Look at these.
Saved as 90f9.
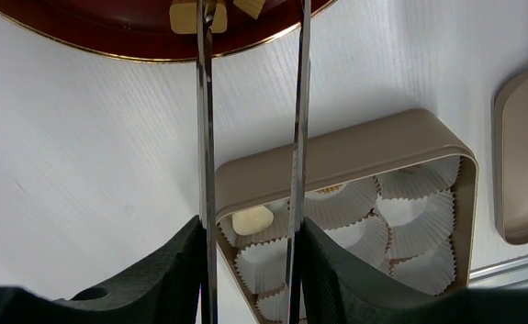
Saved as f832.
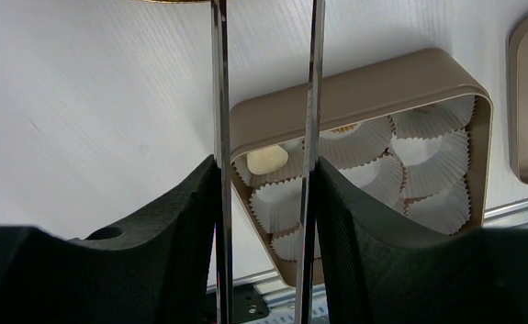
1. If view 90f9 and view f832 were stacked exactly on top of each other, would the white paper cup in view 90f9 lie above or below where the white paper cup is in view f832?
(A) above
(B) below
B
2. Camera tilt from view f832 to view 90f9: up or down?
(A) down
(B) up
B
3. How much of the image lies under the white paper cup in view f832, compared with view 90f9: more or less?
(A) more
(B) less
A
